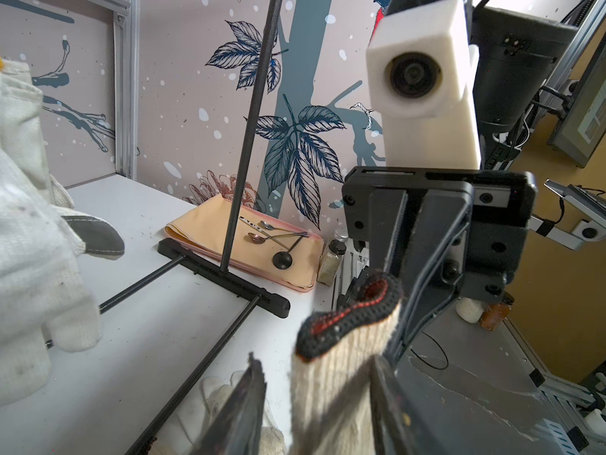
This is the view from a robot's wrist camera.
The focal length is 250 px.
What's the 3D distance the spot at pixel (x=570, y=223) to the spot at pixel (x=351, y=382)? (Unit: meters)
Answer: Straight line: 0.80 m.
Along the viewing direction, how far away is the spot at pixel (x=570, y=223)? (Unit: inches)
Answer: Maybe 23 in.
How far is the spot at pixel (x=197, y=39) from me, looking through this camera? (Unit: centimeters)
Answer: The camera is 67 cm from the spot at pixel (x=197, y=39).
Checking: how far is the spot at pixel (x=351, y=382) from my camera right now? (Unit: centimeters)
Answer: I'd estimate 8 cm.
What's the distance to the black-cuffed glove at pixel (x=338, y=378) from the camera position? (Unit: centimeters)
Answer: That's 8 cm.
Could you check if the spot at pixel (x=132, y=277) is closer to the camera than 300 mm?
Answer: no
